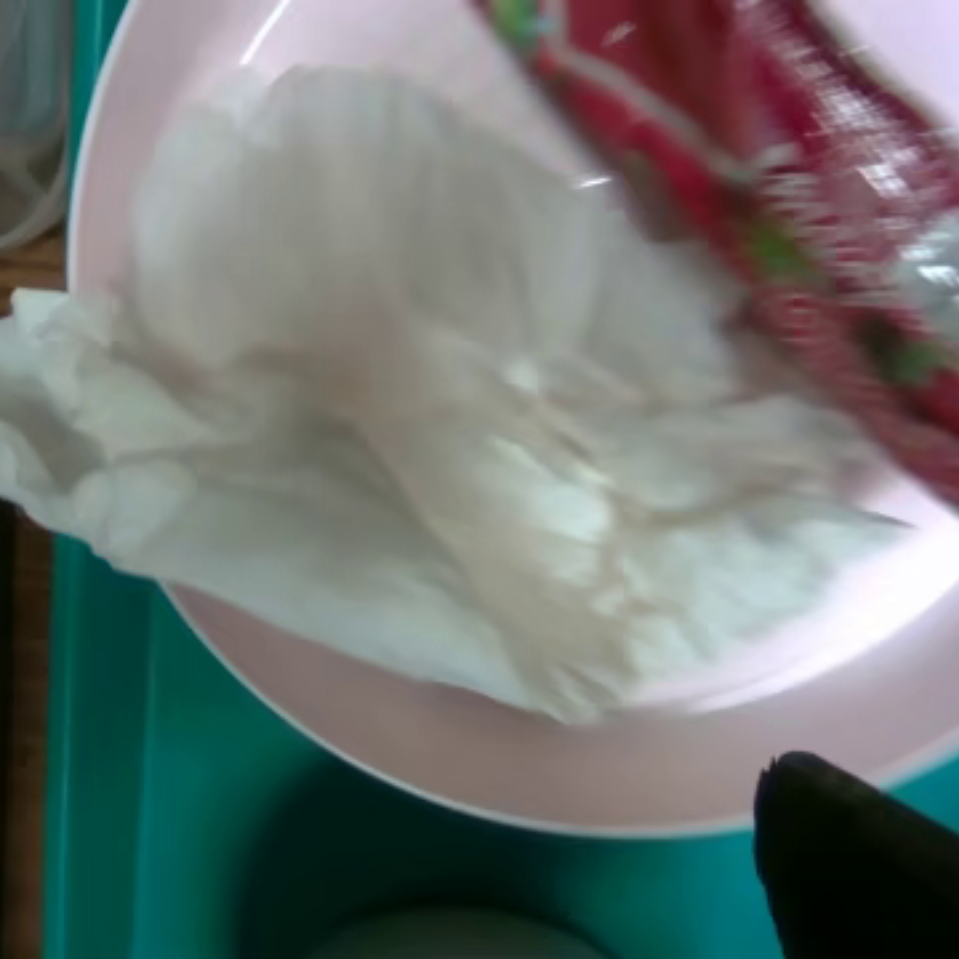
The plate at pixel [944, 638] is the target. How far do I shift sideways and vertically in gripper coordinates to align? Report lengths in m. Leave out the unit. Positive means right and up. 0.104, -0.021
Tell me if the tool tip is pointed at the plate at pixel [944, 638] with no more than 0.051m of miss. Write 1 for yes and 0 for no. 0
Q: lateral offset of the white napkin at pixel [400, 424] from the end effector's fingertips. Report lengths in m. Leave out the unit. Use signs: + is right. 0.006
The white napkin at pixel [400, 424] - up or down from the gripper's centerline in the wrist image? up
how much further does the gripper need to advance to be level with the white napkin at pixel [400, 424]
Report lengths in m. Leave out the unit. 0.066
